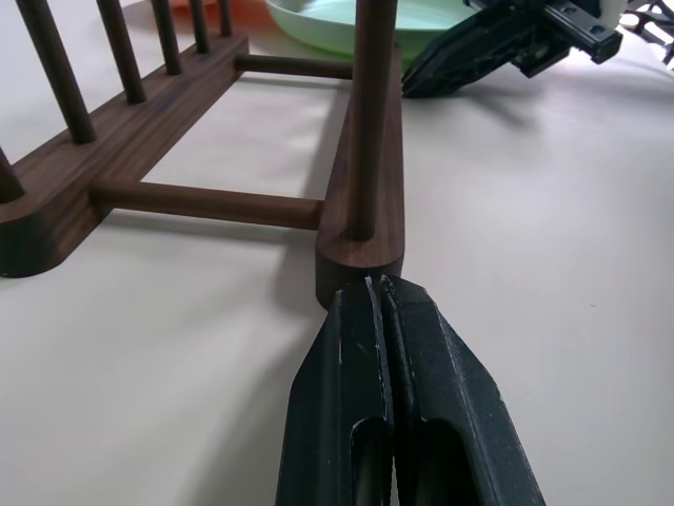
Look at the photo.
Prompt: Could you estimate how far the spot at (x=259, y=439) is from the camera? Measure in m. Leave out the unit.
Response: 0.097

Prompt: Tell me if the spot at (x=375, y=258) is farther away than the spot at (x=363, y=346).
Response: Yep

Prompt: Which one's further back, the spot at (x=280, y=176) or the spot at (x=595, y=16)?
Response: spot at (x=595, y=16)

